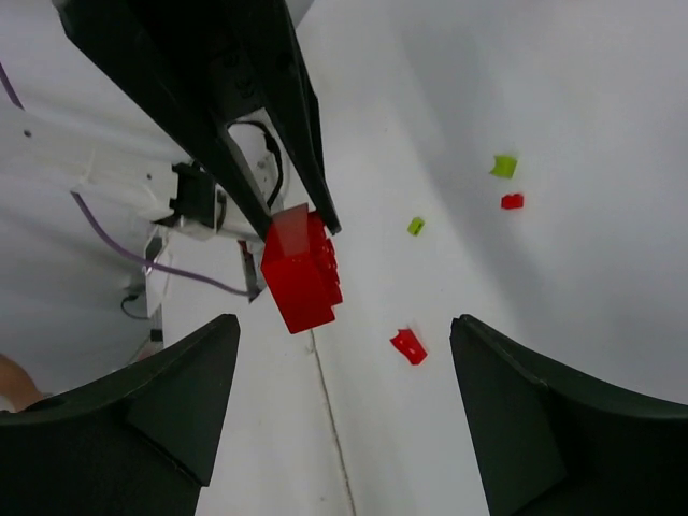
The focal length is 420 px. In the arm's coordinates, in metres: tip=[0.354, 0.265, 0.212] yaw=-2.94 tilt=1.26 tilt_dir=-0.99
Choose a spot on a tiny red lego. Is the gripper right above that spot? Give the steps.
Tiny red lego: pixel (299, 263)
Going straight down, the gripper lands at: (587, 340)
Offset right in the picture: about -0.012 m
Offset up in the picture: about 0.022 m
Picture right, in the arm's axes = (cos(yaw), sin(yaw)) = (cos(-2.94), sin(-2.94)) = (-0.980, -0.200)
Picture up, in the arm's axes = (-sin(yaw), cos(yaw)) = (0.200, -0.980)
Move = offset right * picture right + offset up * picture up = -0.012 * (-0.980, -0.200) + 0.022 * (0.200, -0.980) = (0.016, -0.019) m
Target = tip + move = (0.354, 0.265) + (0.016, -0.019) = (0.370, 0.246) m
Length of the move = sqrt(0.016^2 + (-0.019)^2) = 0.025 m
Lined up (within 0.02 m)? 0.025 >= 0.02, so no
